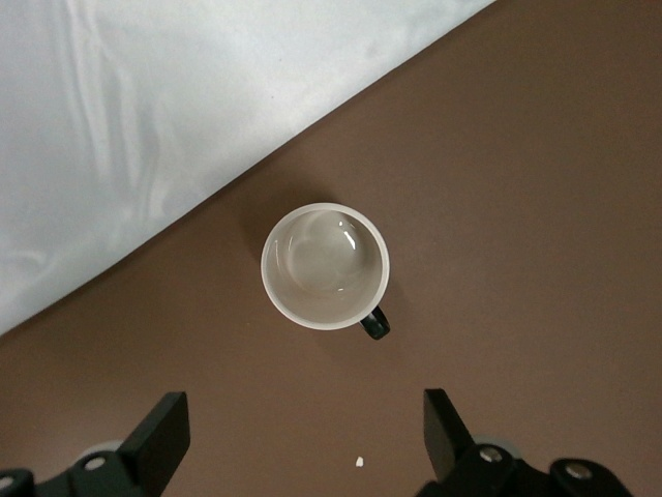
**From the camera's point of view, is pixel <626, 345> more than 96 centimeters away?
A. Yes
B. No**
B

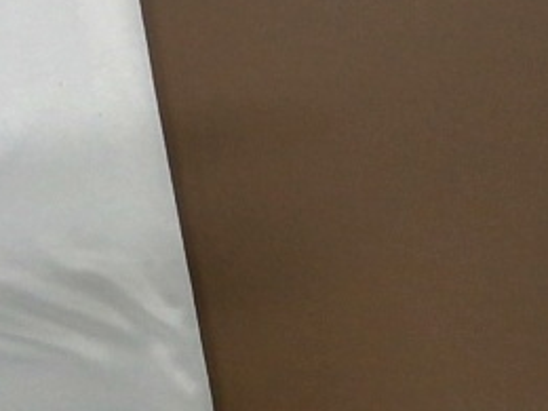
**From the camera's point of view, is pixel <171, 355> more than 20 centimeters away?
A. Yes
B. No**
A

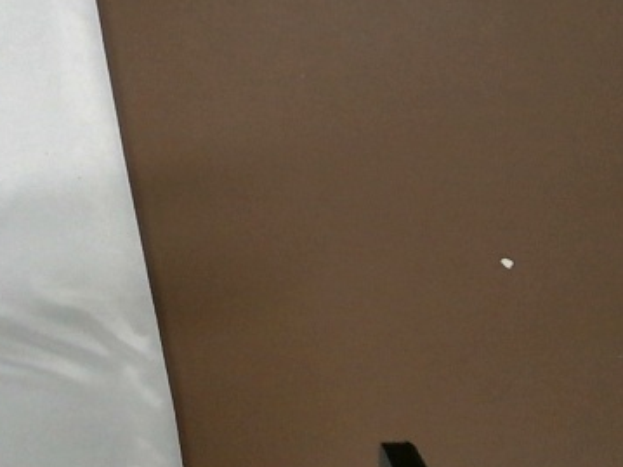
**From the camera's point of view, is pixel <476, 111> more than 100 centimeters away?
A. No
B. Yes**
A

